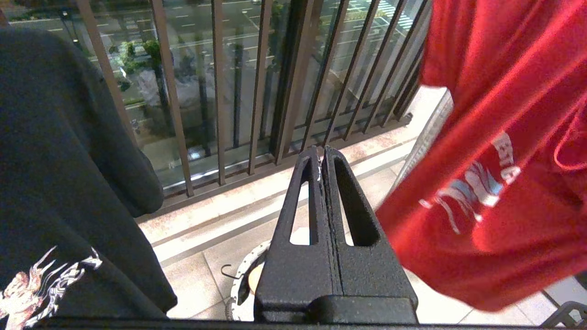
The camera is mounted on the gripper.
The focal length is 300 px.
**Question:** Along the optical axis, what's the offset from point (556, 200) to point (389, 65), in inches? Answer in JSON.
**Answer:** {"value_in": 29}

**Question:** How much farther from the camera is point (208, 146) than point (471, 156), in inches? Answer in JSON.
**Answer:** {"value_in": 22}

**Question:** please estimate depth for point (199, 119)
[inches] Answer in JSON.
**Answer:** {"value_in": 35}

